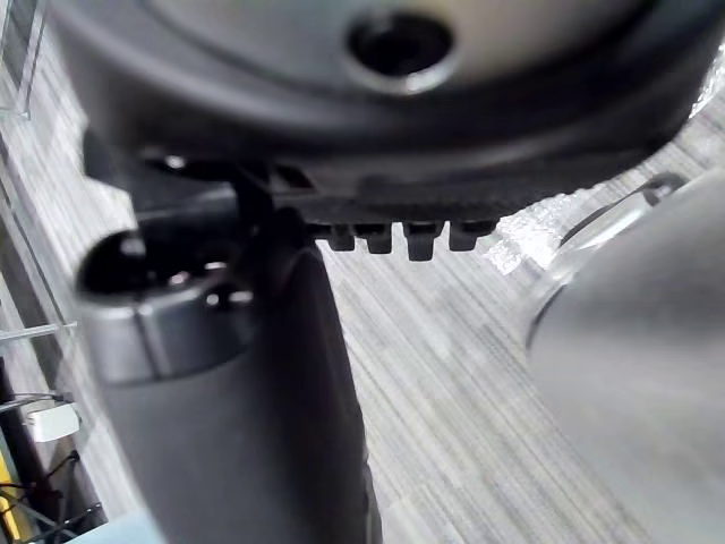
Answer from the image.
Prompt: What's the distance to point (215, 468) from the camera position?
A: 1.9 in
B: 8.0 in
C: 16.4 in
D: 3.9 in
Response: A: 1.9 in

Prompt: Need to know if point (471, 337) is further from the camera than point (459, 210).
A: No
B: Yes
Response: B: Yes

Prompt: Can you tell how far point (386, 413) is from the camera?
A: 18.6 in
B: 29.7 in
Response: B: 29.7 in

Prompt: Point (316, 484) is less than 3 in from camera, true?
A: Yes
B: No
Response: A: Yes

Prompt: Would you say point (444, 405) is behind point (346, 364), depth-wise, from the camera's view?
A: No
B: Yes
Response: B: Yes

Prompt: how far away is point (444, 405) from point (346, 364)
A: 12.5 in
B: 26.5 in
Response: B: 26.5 in

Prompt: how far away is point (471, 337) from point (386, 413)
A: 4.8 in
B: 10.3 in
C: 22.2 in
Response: B: 10.3 in

